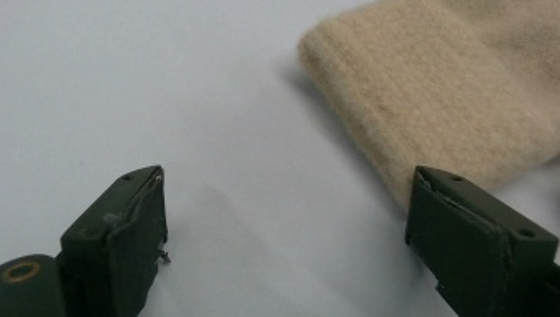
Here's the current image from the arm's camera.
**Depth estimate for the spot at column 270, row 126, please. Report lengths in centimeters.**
~12.5 cm

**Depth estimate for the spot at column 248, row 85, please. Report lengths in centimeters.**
~13.4 cm

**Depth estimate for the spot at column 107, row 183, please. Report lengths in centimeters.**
~10.9 cm

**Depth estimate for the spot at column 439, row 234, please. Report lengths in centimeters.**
~7.9 cm

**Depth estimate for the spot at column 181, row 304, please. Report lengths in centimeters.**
~9.2 cm

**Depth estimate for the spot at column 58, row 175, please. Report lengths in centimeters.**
~11.0 cm

